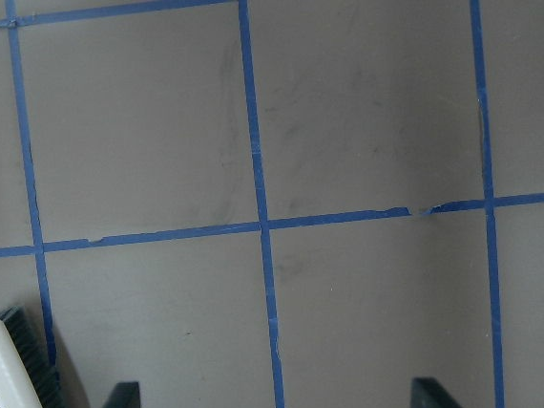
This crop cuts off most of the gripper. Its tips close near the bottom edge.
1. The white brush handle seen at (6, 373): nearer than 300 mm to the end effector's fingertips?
No.
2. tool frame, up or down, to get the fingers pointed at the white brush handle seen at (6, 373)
Down.
